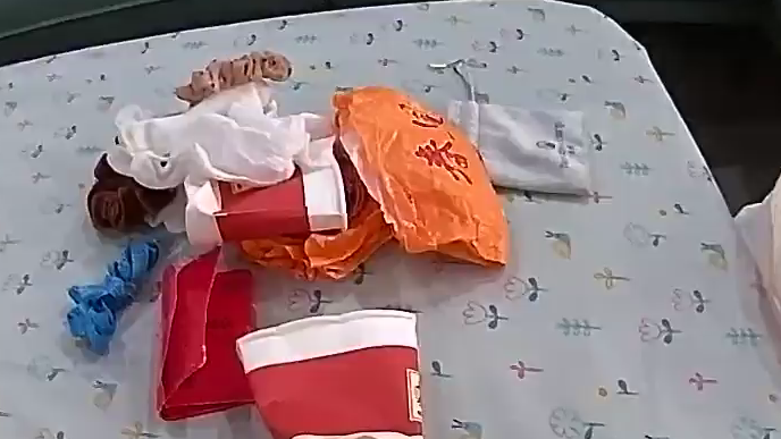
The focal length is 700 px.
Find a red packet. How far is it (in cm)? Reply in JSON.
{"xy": [203, 315], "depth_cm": 34.4}
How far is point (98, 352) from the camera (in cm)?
38.1
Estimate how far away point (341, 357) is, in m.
0.330
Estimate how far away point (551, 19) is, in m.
0.534
